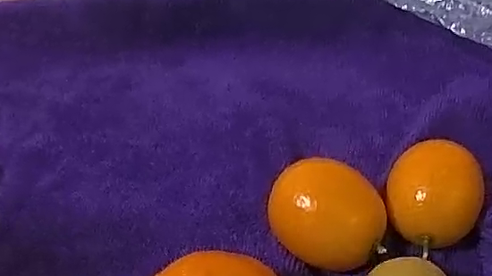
The kumquats at (325, 211): how wide? Give it in cm. Roughly is fine.
Answer:
4
How far is the kumquats at (325, 211) from me, looking through this camera? Give it in cm. Roughly is fine.
Answer:
16
